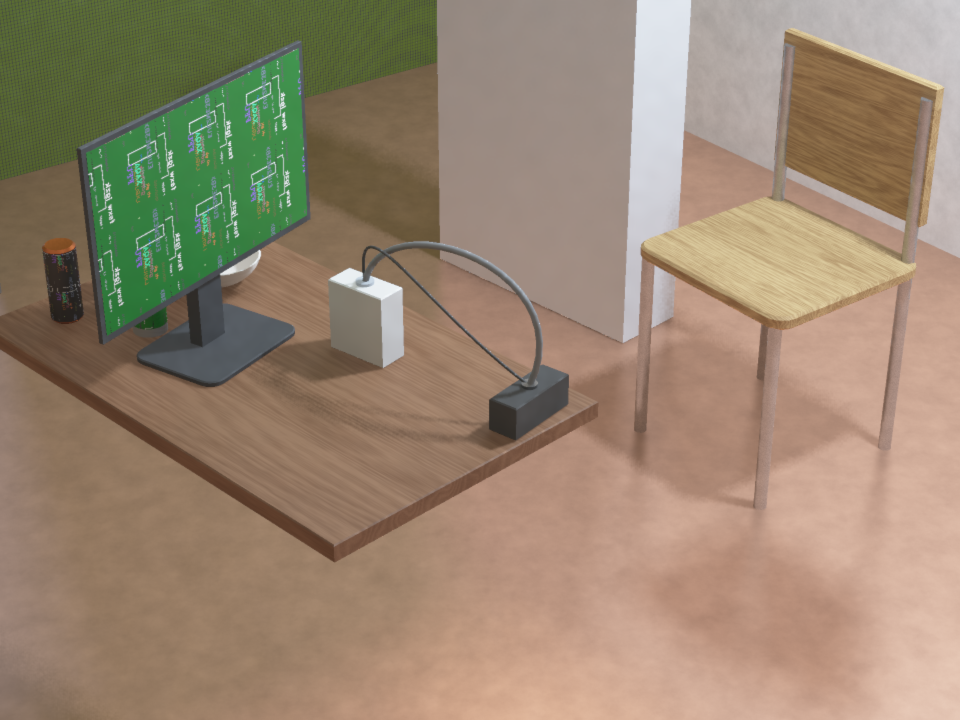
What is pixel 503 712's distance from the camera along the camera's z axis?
3.40 m

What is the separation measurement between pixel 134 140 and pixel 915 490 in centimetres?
202.2

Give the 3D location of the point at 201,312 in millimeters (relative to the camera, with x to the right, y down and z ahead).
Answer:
(-436, -74, 2958)

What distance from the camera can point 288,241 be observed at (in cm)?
504.6

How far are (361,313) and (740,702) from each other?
1.07 m

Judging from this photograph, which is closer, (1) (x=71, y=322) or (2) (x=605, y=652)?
(1) (x=71, y=322)

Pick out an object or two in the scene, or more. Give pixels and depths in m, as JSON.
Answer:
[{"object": "can", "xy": [63, 280], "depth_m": 3.029}]

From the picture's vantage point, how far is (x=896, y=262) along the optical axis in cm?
392.4

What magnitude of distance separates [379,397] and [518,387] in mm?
226

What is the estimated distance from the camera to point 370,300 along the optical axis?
2.90m

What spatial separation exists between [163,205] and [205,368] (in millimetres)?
280

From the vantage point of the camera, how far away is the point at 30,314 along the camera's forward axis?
10.175 feet

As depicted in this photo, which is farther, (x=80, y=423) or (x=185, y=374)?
(x=80, y=423)

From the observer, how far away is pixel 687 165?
17.950ft

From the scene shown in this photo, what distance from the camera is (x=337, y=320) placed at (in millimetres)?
2968

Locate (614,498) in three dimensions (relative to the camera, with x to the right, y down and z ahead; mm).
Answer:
(284, 292, 3988)

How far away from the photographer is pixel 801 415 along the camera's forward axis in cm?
427.6

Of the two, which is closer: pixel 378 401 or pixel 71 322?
pixel 378 401
